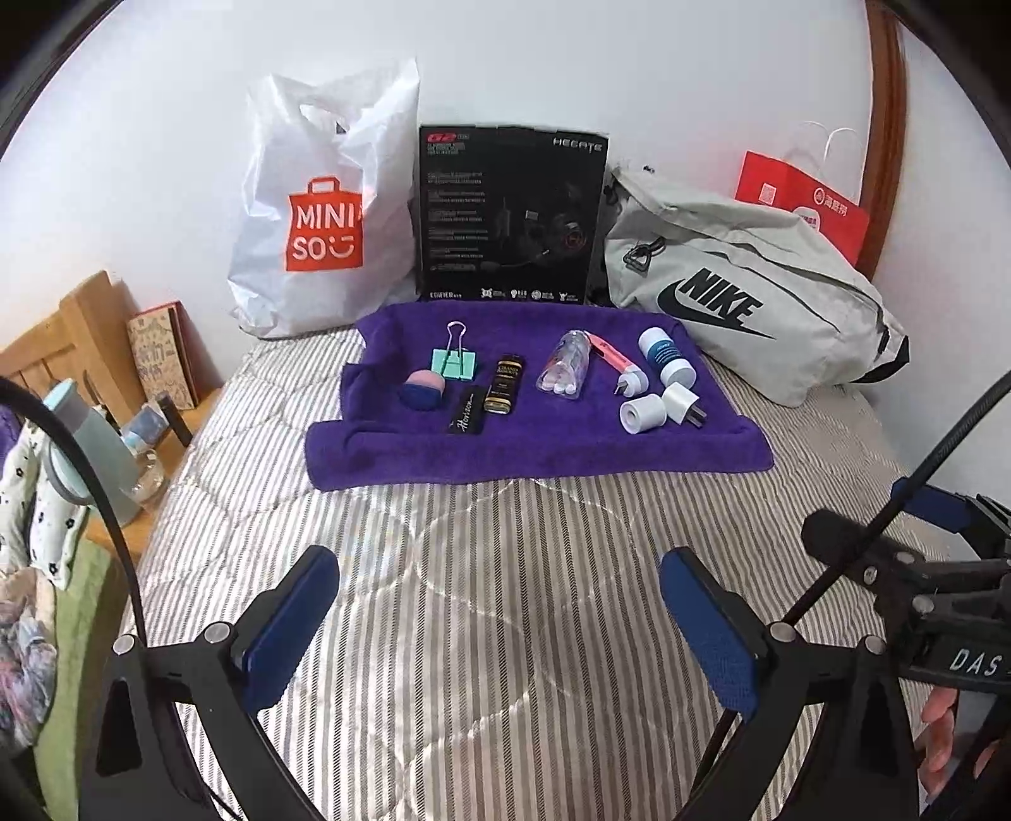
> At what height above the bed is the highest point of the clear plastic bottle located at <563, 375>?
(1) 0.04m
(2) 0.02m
(1) 0.04m
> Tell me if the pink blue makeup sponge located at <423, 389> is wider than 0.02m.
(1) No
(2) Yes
(2) Yes
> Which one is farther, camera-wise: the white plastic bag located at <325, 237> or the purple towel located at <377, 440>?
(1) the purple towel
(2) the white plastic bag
(2) the white plastic bag
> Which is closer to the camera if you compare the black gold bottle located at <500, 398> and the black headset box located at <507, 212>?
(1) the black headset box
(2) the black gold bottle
(2) the black gold bottle
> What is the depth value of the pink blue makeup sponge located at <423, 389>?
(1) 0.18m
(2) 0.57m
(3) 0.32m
(3) 0.32m
